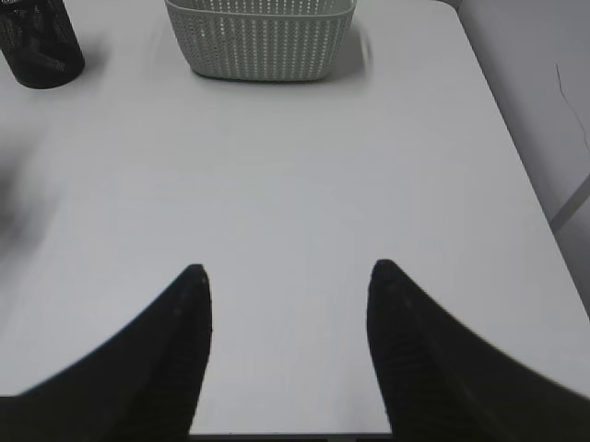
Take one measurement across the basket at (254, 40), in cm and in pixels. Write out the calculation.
Physical span ≈ 17.0 cm
Edges: (178, 40), (341, 40)
Span in pixels = 341 − 178 = 163 px
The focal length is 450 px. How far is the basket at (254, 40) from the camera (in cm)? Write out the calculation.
Distance = focal length × physical span / span in pixels = 450 × 17.0 / 163 = 46.9 cm
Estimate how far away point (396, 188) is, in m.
0.42
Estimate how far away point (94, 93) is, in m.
0.49
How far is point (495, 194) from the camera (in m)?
0.42
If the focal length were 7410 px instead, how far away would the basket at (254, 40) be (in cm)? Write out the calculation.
Distance = focal length × physical span / span in pixels = 7410 × 17.0 / 163 = 772.8 cm
